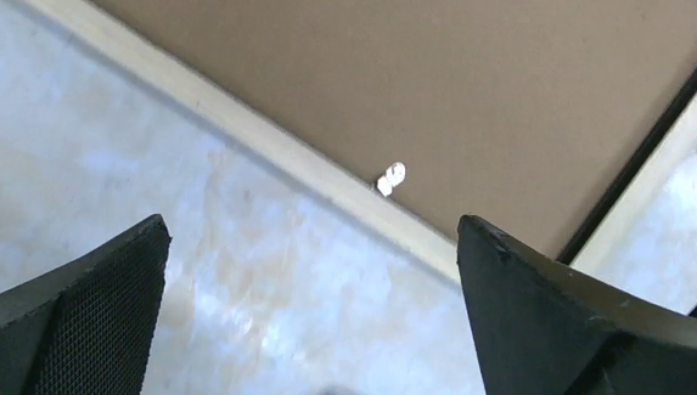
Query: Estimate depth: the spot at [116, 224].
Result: Roughly 10.0 inches
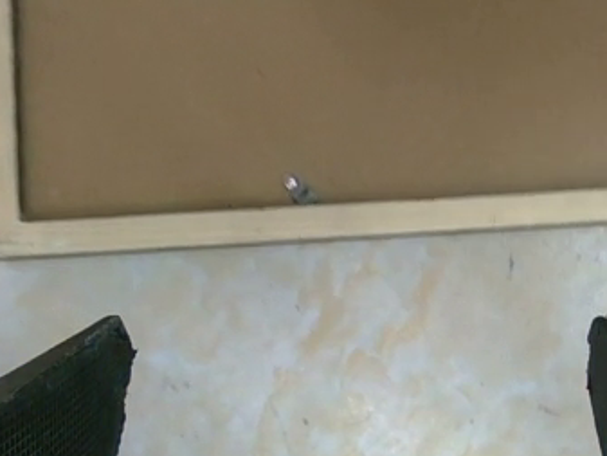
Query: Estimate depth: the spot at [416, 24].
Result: Roughly 14.8 inches
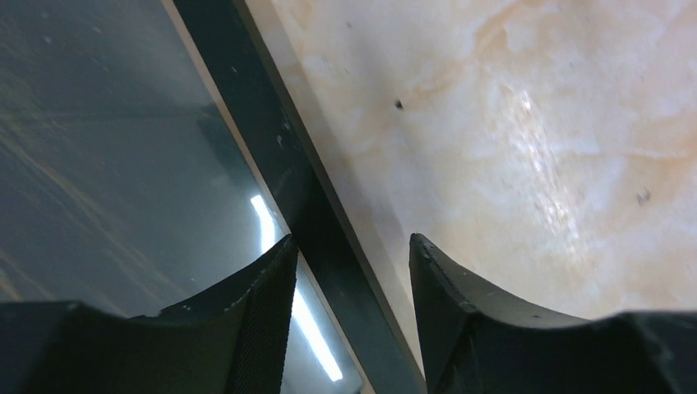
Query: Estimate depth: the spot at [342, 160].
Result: Roughly 6.1 inches
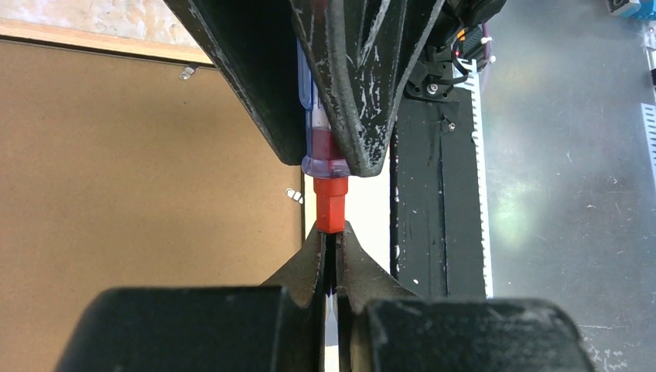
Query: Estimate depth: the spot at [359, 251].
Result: Roughly 4.2 inches
